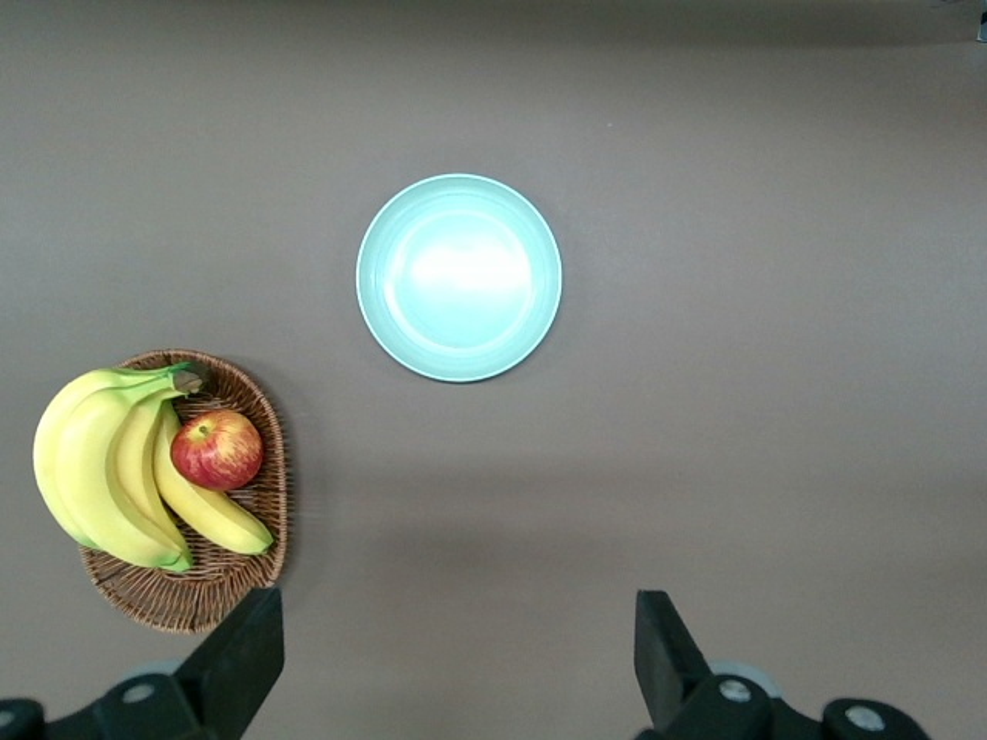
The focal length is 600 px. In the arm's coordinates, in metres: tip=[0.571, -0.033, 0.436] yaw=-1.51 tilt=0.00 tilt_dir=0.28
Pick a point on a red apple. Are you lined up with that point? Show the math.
Red apple: at (218, 450)
Spot straight below the gripper: (489, 400)
Gap right in the image ≈ -0.241 m
Gap up in the image ≈ -0.030 m
Image right, in the arm's axes = (cos(yaw), sin(yaw)) = (cos(-1.51), sin(-1.51)) = (0.061, -0.998)
Image up, in the arm's axes = (-sin(yaw), cos(yaw)) = (0.998, 0.061)
Move = gap right × image right + gap up × image up = -0.241 × (0.061, -0.998) + (-0.030) × (0.998, 0.061) = (-0.045, 0.239) m
New position = tip + move = (0.571, -0.033) + (-0.045, 0.239) = (0.526, 0.206) m
Distance to move = √((-0.045)² + 0.239²) = 0.243 m
Lined up (within 0.02 m)? 0.243 ≥ 0.02, so no
